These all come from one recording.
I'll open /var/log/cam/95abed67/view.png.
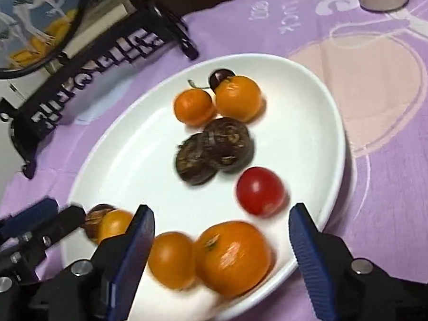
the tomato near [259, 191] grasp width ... 3.4 cm.
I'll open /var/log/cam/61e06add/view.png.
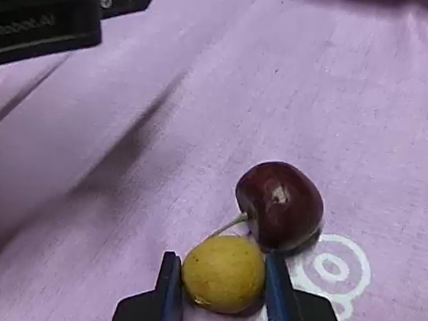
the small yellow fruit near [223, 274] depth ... 11.5 cm.
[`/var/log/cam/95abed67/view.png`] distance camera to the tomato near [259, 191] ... 17.2 cm.
